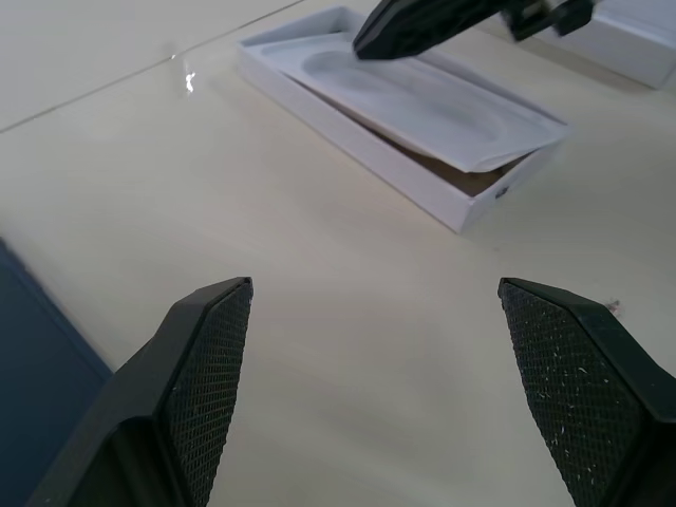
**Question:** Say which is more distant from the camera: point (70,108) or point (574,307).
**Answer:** Point (70,108).

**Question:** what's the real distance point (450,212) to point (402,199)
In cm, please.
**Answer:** 2.7cm.

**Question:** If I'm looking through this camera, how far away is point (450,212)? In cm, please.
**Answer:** 19.6cm.

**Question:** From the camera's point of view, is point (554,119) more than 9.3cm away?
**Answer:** Yes.

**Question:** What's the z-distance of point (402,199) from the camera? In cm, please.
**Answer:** 21.2cm.

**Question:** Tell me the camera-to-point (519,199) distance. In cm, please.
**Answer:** 21.5cm.

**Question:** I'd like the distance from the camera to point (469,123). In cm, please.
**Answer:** 22.8cm.

